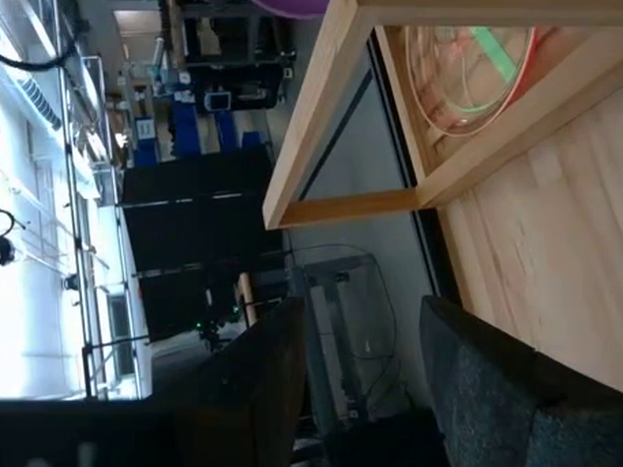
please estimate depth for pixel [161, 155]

438.0 centimeters

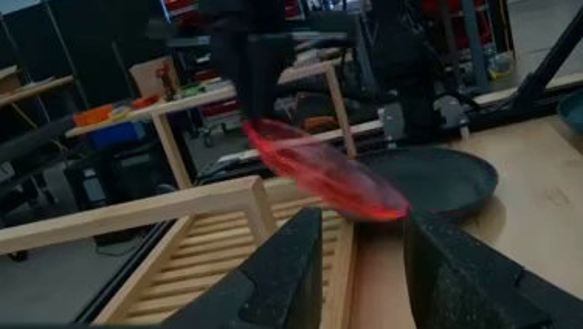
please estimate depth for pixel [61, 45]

432.5 centimeters

